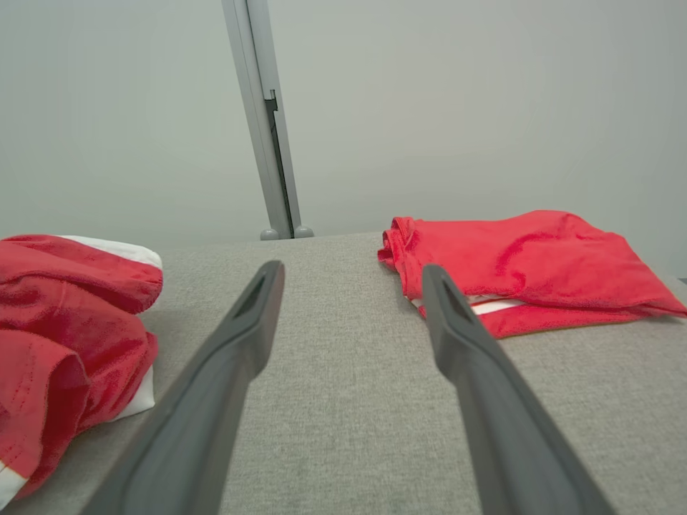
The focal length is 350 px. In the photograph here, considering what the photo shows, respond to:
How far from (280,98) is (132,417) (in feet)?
1.722

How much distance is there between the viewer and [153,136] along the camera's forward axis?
2.041 feet

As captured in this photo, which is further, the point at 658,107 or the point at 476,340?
the point at 658,107

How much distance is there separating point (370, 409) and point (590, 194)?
0.678 metres

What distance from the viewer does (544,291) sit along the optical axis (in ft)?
0.822

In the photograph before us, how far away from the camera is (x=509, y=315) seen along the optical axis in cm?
24.8

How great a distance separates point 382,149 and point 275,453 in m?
0.542

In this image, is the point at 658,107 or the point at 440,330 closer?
the point at 440,330

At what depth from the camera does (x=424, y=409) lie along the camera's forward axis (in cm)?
20.3

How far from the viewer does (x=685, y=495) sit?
149mm

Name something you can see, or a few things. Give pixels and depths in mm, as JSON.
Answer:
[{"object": "crumpled garment", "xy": [30, 322], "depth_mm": 172}]

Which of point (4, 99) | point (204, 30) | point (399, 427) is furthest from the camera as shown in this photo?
point (4, 99)

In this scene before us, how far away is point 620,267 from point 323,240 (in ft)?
0.940

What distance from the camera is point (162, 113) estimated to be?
0.602 metres

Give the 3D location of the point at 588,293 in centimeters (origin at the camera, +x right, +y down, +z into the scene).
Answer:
(18.1, 2.7, 25.0)

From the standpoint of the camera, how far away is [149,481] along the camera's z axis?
5.2 cm

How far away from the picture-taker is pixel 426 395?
0.210 metres

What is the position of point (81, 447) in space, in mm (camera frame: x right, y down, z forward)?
(-147, 107, 196)
